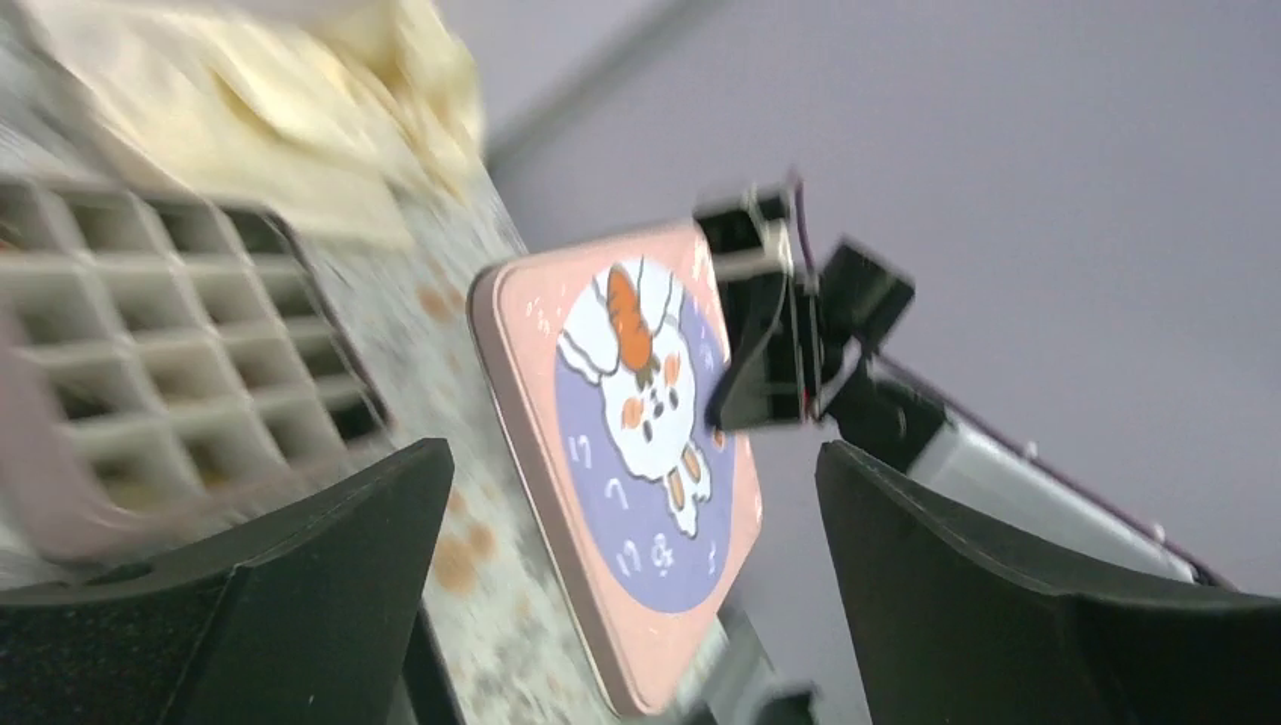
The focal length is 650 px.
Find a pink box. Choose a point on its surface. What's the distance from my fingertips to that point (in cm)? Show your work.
Where the fingertips would meet: at (634, 451), depth ≈ 14.9 cm
Pink box: at (598, 323), depth ≈ 27.0 cm
Ahead = object depth − fingertip depth = 27.0 − 14.9 = 12.1 cm
Right of the fingertips ≈ -1.7 cm
Down from the fingertips ≈ -3.8 cm
Total distance = √(ahead² + right² + down²) = √(12.1² + (-1.7)² + (-3.8)²) = 12.8 cm
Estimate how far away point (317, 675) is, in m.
0.089
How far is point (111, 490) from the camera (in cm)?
30.8
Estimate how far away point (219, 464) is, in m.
0.349
